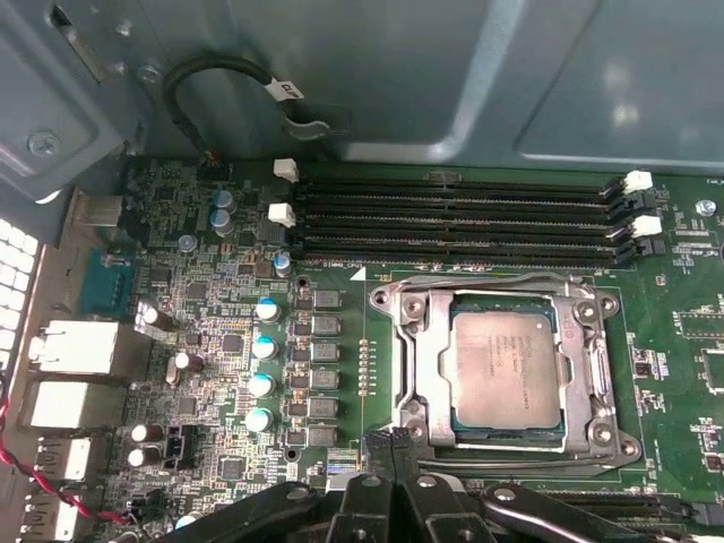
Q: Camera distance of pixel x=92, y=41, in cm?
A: Maybe 12.5cm.
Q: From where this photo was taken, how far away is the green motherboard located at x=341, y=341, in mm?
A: Estimated at 178mm.
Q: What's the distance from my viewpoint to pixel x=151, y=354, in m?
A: Roughly 0.175m.
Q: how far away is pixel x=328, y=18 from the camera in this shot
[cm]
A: Roughly 13.6cm from the viewpoint.
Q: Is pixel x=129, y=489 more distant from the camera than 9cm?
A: Yes.
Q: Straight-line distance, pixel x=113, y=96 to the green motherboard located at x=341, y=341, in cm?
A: I'd say 11.5cm.
